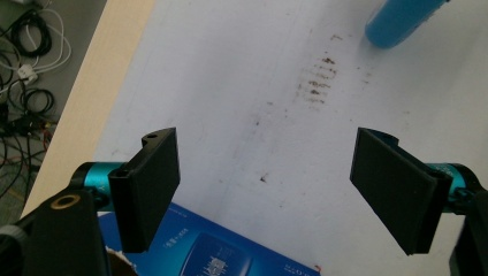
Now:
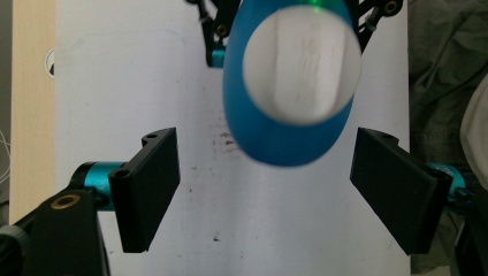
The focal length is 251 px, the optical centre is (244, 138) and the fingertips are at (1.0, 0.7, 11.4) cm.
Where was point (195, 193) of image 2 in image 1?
[260, 128]
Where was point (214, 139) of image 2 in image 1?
[301, 84]
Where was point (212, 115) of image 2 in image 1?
[308, 61]
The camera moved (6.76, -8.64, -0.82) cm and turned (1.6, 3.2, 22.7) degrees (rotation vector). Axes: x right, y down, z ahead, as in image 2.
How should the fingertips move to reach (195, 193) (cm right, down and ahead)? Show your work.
Match in image 1: (260, 128)
Lens distortion: small
With the camera's turn undone = (260, 128) rotated by (-1.6, -3.2, -22.7) degrees = (243, 132)
Disparity in y = 132 - 193 = -61 px
Pixels from centre = 132 - 138 = -6 px
Depth = (focal length * move down - pixels from centre * move ahead) / disparity = (251 * (-8.64) - (-6) * (-0.82)) / (-61) = (-2168.64 - 4.92) / (-61) = -2173.56 / (-61) = 35.6 cm
Right of the camera = (x - centre x) * depth / focal length = (195 - 244) * 35.6 / 251 = -6.9 cm
Down from the camera = (y - centre y) * depth / focal length = (193 - 138) * 35.6 / 251 = 7.8 cm
Offset = (right, down, depth) - fingertips = (-6.9, 7.8, 35.6) - (1.0, 0.7, 11.4) = (-7.9, 7.1, 24.2) cm
Between the fingers? no
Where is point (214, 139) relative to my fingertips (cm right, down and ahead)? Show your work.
Match in image 1: (301, 84)
Lens distortion: small
With the camera's turn undone = (301, 84) rotated by (-1.6, -3.2, -22.7) degrees = (263, 77)
Disparity in y = 77 - 139 = -62 px
Pixels from centre = 77 - 138 = -61 px
Depth = (focal length * move down - pixels from centre * move ahead) / disparity = (251 * (-8.64) - (-61) * (-0.82)) / (-62) = (-2168.64 - 50.02) / (-62) = -2218.66 / (-62) = 35.8 cm
Right of the camera = (x - centre x) * depth / focal length = (214 - 244) * 35.8 / 251 = -4.3 cm
Down from the camera = (y - centre y) * depth / focal length = (139 - 138) * 35.8 / 251 = 0.1 cm
Offset = (right, down, depth) - fingertips = (-4.3, 0.1, 35.8) - (1.0, 0.7, 11.4) = (-5.3, -0.6, 24.4) cm
Between the fingers? no
